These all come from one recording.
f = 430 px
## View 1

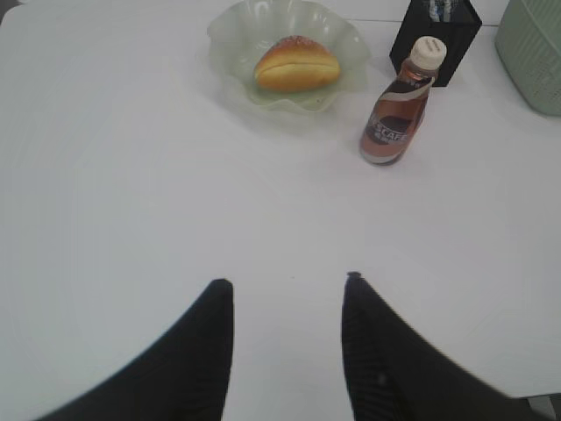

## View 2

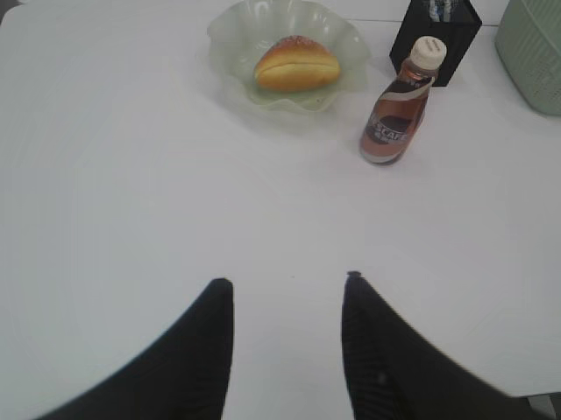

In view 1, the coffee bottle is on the right.
